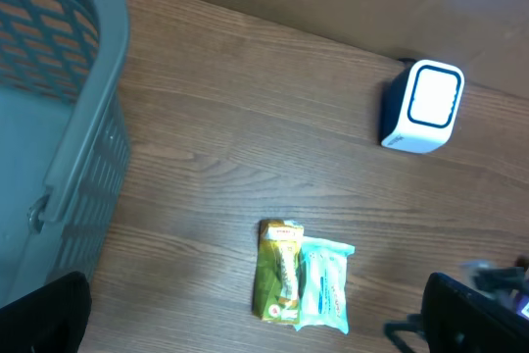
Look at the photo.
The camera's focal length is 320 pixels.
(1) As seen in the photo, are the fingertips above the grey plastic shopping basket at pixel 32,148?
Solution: No.
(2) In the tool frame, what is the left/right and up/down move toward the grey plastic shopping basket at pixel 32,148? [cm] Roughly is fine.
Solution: Left by 29 cm, down by 8 cm.
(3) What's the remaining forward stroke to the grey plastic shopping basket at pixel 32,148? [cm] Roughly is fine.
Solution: 32 cm.
